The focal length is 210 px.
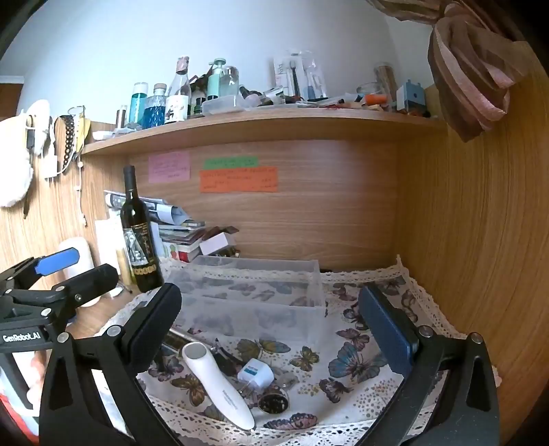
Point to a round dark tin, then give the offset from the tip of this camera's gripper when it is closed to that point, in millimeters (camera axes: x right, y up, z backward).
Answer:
(273, 401), offset (4, -162, -52)

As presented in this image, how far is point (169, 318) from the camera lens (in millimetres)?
86

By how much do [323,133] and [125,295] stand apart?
576 millimetres

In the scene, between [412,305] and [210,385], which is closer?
[210,385]

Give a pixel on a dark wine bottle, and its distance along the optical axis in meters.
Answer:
(139, 236), 0.392 meters

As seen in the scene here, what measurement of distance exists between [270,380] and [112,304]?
388 mm

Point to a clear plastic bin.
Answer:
(254, 295)

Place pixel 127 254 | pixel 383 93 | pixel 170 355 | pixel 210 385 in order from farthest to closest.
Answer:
pixel 127 254, pixel 383 93, pixel 170 355, pixel 210 385

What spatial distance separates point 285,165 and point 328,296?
12.48 inches

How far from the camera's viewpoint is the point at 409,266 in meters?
0.394

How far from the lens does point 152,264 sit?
42.3 cm

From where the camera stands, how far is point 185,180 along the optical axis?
53.9 centimetres

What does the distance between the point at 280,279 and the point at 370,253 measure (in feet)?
0.834

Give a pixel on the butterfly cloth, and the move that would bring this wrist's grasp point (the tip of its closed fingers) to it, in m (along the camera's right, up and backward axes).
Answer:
(350,364), offset (0.111, -0.152, -0.103)

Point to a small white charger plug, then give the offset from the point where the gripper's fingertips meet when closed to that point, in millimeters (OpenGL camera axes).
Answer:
(256, 376), offset (-16, -129, -65)

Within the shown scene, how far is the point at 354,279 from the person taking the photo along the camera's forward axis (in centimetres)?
45.5

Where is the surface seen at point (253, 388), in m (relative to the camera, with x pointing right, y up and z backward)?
(-0.018, -0.189, -0.197)

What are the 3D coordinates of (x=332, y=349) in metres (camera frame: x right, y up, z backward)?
(0.093, -0.179, -0.266)

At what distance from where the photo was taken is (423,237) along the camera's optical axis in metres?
0.341

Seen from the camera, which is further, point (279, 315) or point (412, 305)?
point (412, 305)

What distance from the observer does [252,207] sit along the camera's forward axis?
0.536 meters

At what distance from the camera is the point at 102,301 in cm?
35.9
